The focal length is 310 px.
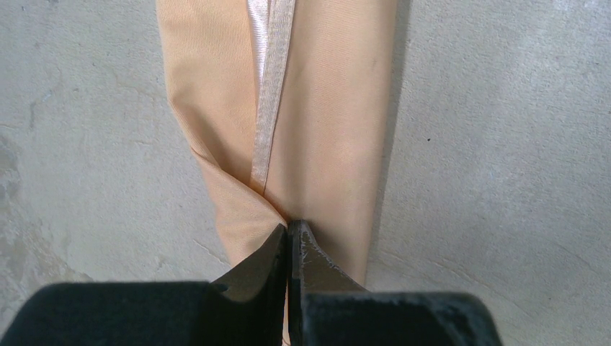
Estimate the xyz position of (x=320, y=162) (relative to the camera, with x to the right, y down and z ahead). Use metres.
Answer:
(0.004, -0.006, 0.136)

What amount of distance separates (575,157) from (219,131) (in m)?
0.147

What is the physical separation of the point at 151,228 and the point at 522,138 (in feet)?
0.636

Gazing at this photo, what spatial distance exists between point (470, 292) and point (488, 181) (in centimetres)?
5.4

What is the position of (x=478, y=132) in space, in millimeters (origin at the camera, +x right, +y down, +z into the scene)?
(68, -18, 124)

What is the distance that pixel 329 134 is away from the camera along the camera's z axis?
0.435 ft

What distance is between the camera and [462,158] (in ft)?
0.420

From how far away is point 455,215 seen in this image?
13.5 centimetres

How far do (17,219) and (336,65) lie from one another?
244mm

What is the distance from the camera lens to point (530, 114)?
118mm

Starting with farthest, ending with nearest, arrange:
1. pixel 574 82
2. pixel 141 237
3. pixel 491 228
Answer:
1. pixel 141 237
2. pixel 491 228
3. pixel 574 82

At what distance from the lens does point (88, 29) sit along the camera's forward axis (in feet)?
0.522

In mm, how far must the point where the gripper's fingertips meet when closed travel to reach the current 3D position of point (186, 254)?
76

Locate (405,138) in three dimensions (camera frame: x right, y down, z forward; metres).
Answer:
(0.041, -0.016, 0.132)

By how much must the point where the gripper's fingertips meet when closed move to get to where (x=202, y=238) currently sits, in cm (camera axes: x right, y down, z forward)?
(-5.3, 1.0, 2.7)

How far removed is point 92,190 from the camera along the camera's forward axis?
0.617 feet

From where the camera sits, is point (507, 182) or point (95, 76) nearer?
point (507, 182)

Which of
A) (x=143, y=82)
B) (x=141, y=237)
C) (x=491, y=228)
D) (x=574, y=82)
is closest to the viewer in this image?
(x=574, y=82)

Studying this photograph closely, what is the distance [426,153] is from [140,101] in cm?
14.5

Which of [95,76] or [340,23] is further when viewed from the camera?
[95,76]

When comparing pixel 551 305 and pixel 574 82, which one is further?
pixel 551 305

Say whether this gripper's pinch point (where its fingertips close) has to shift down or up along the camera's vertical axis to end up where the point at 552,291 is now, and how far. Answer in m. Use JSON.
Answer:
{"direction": "down", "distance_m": 0.025}

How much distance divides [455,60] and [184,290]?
12.5cm

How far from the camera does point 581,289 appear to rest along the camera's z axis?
5.09 inches

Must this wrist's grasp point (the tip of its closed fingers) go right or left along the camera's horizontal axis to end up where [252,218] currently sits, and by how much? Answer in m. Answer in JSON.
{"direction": "left", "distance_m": 0.019}

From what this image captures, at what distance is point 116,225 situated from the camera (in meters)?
0.190

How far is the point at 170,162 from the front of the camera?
167mm
